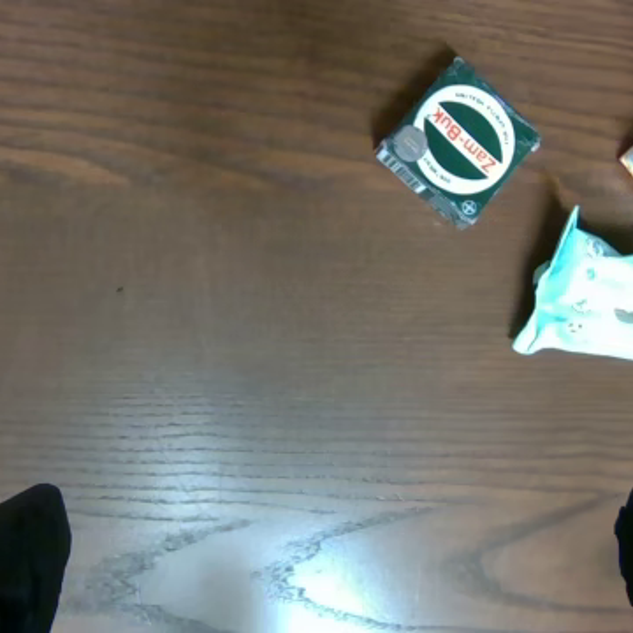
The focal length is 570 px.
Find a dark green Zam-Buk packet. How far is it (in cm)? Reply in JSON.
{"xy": [461, 141], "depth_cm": 29.7}
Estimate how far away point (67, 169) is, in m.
0.29
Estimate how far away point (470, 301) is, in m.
0.33
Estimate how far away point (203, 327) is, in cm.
30.6
